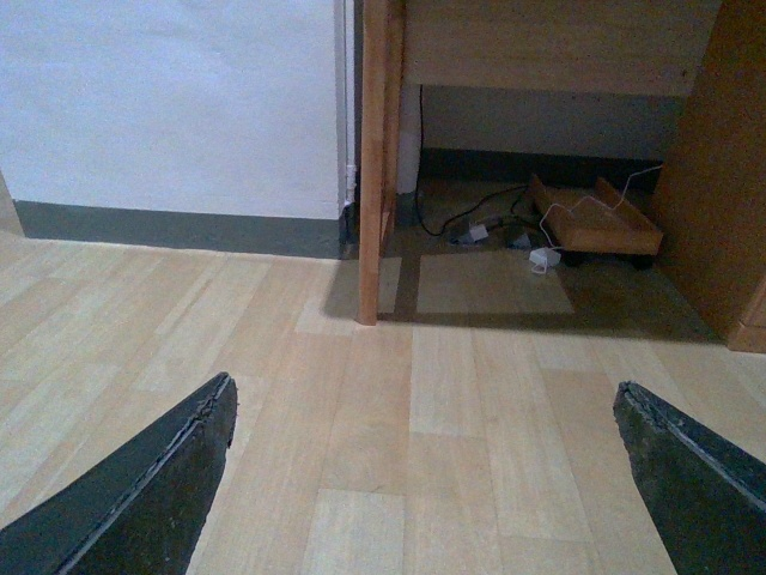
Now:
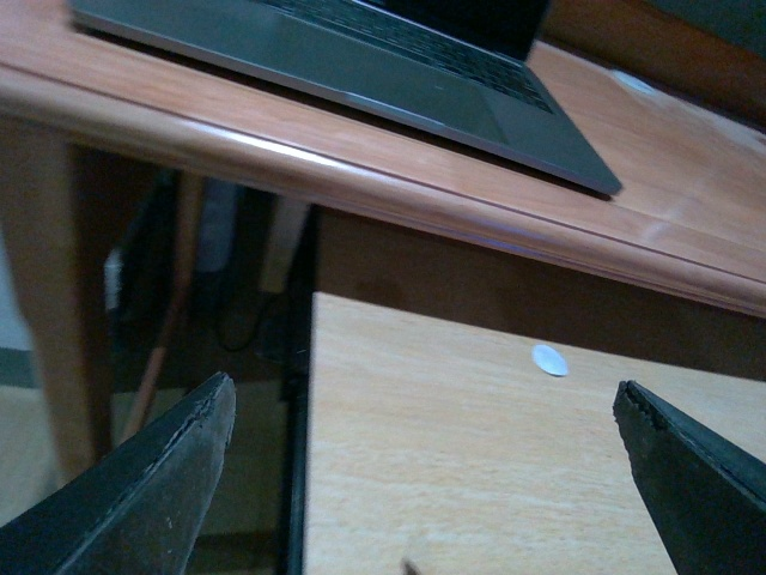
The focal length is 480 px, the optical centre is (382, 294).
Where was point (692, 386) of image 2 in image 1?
out of view
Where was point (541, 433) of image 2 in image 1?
out of view
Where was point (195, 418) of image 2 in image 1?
on the gripper
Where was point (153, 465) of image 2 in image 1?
on the gripper
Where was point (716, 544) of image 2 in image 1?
on the gripper
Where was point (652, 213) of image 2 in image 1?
out of view
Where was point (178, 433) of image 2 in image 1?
on the gripper
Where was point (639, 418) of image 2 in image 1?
on the gripper
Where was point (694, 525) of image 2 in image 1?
on the gripper
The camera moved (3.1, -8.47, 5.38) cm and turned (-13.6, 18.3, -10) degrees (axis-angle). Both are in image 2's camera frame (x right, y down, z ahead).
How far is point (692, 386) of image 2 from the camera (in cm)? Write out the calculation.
Same point in image 1: out of view, so can't triangulate
Depth ≈ 33.3 cm
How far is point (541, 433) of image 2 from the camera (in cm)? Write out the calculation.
Same point in image 1: out of view, so can't triangulate
Depth ≈ 25.5 cm
